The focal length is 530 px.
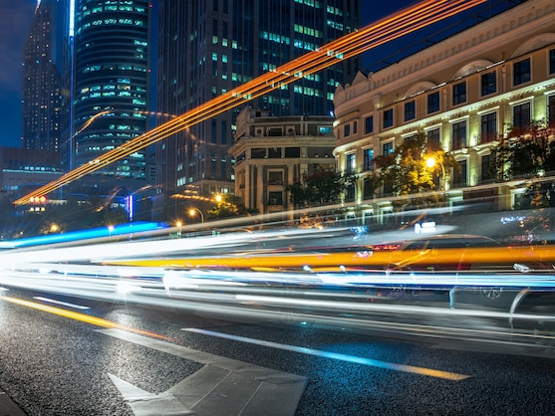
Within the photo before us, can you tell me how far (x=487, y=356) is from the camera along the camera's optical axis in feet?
22.6

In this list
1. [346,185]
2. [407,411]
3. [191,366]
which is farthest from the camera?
[346,185]

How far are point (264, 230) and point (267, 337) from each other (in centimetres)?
912

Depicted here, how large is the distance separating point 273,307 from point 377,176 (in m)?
32.7

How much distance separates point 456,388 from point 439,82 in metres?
42.8

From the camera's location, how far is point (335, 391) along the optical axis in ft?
17.5

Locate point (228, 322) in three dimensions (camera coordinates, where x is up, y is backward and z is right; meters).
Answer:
(-2.31, -10.65, -0.98)

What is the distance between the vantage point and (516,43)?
124 feet

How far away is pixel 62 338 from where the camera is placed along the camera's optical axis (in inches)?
346

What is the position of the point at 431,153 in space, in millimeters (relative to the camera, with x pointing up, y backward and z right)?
(3282, -31839, 9339)

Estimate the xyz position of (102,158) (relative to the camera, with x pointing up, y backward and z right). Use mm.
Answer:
(4061, -43773, -14440)

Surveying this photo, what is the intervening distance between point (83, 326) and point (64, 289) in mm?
11334

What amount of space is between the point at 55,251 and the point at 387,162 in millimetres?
22366

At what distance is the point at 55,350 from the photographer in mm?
7718

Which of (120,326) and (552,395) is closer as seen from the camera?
(552,395)

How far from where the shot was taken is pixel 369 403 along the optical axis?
16.0 ft

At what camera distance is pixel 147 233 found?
886 inches

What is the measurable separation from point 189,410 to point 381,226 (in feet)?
39.3

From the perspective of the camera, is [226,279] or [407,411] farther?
[226,279]

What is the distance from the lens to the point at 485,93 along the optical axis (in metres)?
40.5

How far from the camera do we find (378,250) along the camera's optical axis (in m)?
14.6

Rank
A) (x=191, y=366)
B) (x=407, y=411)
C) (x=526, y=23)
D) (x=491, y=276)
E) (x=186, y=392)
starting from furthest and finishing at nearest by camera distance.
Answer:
1. (x=526, y=23)
2. (x=491, y=276)
3. (x=191, y=366)
4. (x=186, y=392)
5. (x=407, y=411)

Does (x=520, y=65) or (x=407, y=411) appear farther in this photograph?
(x=520, y=65)
